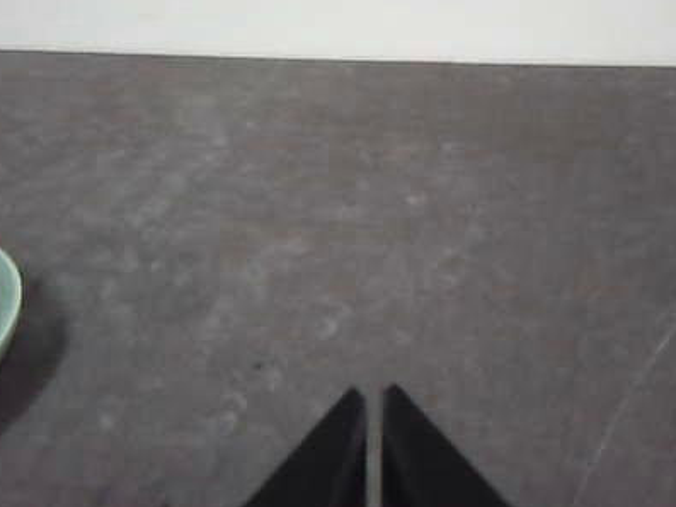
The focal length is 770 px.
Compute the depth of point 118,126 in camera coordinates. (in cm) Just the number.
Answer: 59.0
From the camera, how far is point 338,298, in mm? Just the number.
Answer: 385
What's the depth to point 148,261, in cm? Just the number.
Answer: 42.2
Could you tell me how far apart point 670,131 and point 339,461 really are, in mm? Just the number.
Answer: 525
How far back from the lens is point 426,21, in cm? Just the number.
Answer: 68.5
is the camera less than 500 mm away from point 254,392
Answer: Yes.
